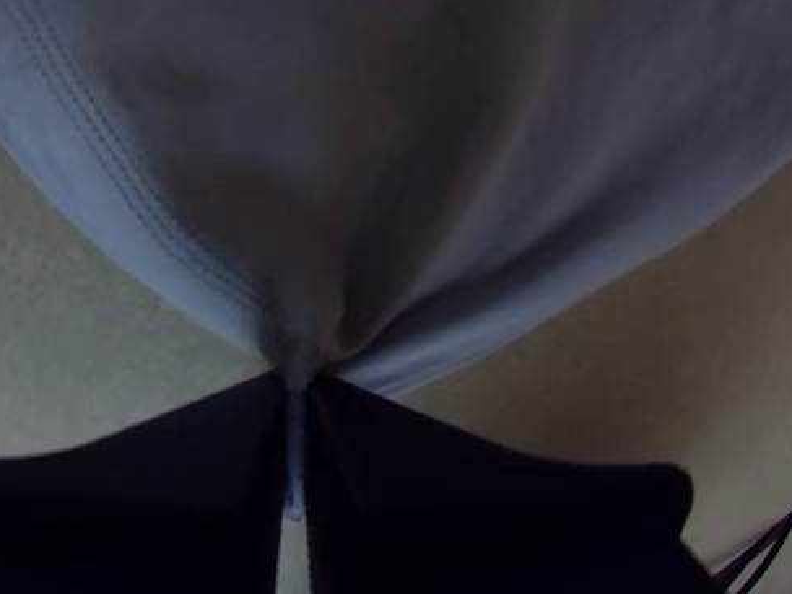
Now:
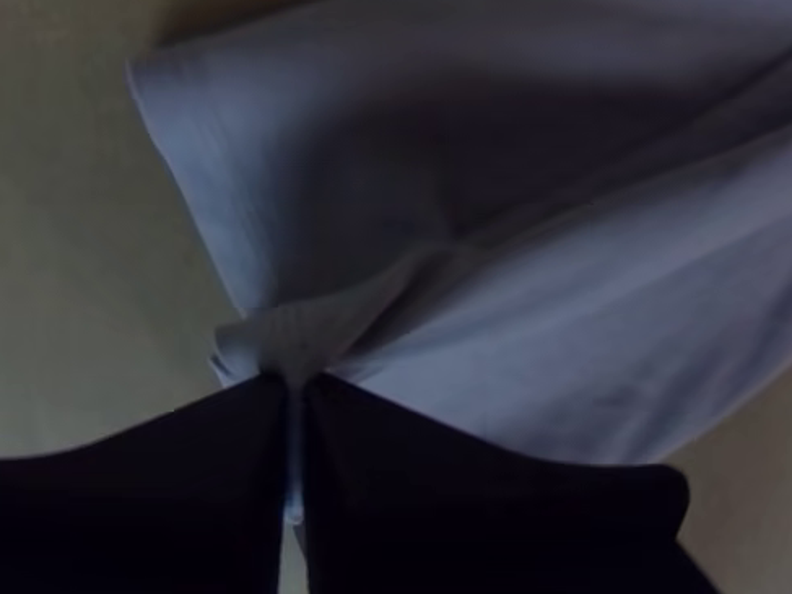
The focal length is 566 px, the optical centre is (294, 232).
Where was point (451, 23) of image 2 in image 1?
out of view
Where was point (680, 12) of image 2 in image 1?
out of view
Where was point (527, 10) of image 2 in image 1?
out of view
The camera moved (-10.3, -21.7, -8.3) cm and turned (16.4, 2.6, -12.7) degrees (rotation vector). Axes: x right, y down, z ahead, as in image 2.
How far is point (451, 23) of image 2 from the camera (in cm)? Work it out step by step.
Same point in image 1: out of view, so can't triangulate
Estimated depth ≈ 16.4 cm
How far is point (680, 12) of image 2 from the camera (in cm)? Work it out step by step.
Same point in image 1: out of view, so can't triangulate
Estimated depth ≈ 16.8 cm
